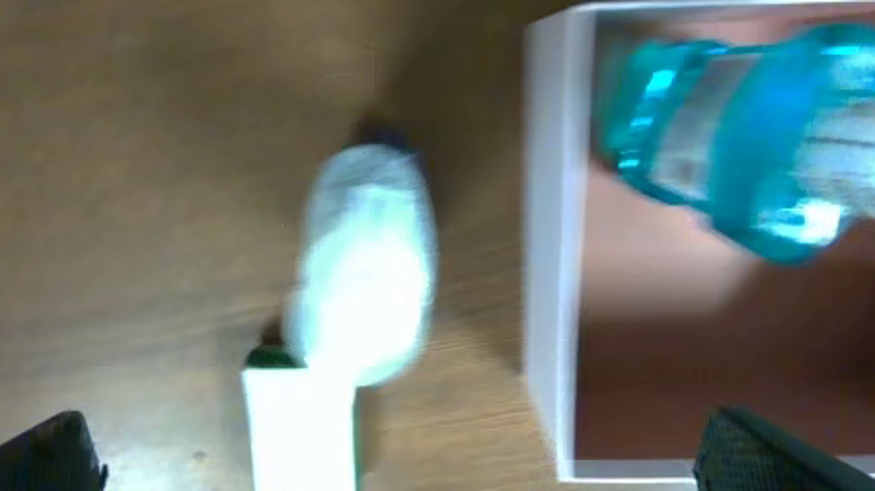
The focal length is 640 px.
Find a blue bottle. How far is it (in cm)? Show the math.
Pixel: (782, 133)
Opposite edges: (799, 35), (819, 248)
Size in the image = √((819 - 799)² + (248 - 35)²) = 214 px
Physical size ≈ 6.6 cm
Depth = focal length · physical size / size in the image = 640 · 6.6 / 214 = 19.7 cm
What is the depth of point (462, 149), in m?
0.33
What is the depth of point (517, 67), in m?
0.32
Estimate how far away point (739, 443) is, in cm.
8.5
